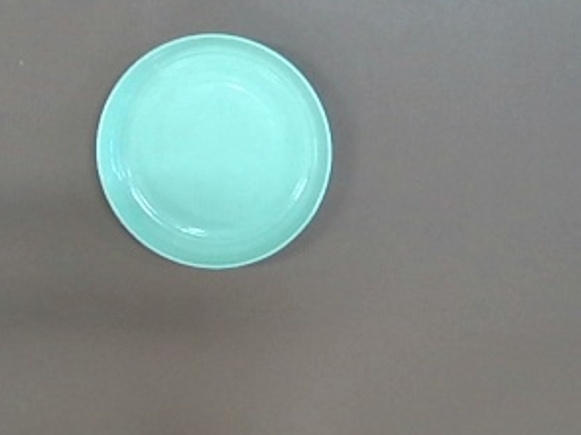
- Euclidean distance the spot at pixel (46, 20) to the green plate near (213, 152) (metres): 0.181
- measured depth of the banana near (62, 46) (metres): can't see any banana
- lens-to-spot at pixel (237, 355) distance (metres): 0.702
